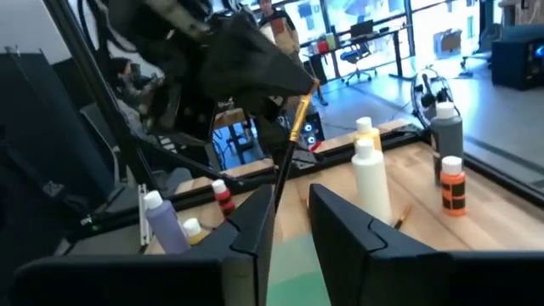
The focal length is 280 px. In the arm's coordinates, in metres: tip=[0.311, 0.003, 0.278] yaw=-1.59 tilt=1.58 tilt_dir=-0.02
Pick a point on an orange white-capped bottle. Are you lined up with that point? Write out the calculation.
Orange white-capped bottle: pixel (452, 174)
Where the gripper would land if it went straight down: below the image
Offset right in the image ≈ 0.223 m
Offset up in the image ≈ 0.300 m
Image right, in the arm's axes = (cos(yaw), sin(yaw)) = (cos(-1.59), sin(-1.59)) = (-0.019, -1.000)
Image up, in the arm's axes = (-sin(yaw), cos(yaw)) = (1.000, -0.019)
Move = offset right × image right + offset up × image up = 0.223 × (-0.019, -1.000) + 0.300 × (1.000, -0.019) = (0.296, -0.229) m
New position = tip + move = (0.311, 0.003) + (0.296, -0.229) = (0.607, -0.226) m
Length of the move = √(0.296² + (-0.229)²) = 0.374 m
Lined up (within 0.02 m)? 0.374 ≥ 0.02, so no
